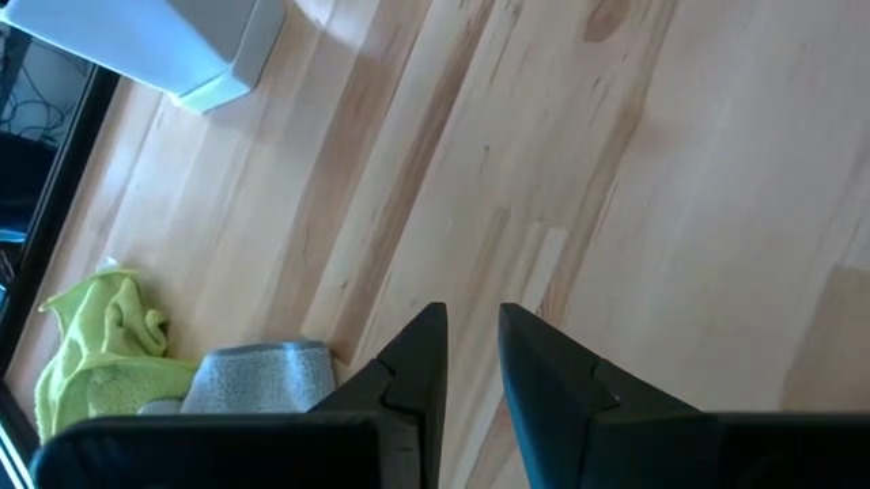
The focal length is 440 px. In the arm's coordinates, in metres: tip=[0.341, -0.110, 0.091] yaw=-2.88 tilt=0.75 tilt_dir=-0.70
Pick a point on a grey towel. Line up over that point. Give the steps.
Grey towel: at (258, 381)
Spot straight below the gripper: (569, 339)
Error right in the picture ≈ -0.188 m
Error up in the picture ≈ -0.021 m
Picture right, in the arm's axes = (cos(yaw), sin(yaw)) = (cos(-2.88), sin(-2.88)) = (-0.966, -0.259)
Picture up, in the arm's axes = (-sin(yaw), cos(yaw)) = (0.259, -0.966)
Move = error right × picture right + error up × picture up = -0.188 × (-0.966, -0.259) + (-0.021) × (0.259, -0.966) = (0.176, 0.069) m
Goal = tip + move = (0.341, -0.110) + (0.176, 0.069) = (0.517, -0.041) m
Distance to move = √(0.176² + 0.069²) = 0.189 m
Lined up before the move (within 0.02 m)? 0.189 ≥ 0.02, so no
